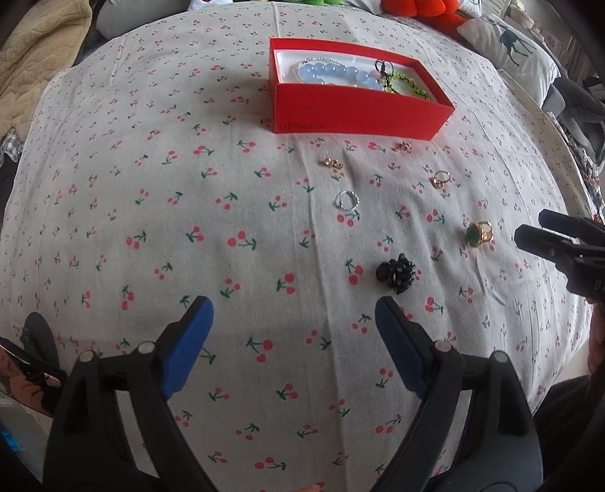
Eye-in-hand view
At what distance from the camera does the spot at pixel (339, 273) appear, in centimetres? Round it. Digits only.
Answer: 15
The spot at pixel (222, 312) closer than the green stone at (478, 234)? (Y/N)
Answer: Y
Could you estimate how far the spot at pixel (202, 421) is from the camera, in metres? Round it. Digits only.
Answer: 0.10
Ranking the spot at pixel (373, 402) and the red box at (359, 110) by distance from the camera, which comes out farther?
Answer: red box at (359, 110)
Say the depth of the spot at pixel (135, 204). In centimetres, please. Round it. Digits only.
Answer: 15
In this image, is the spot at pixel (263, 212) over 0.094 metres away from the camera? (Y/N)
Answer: Y
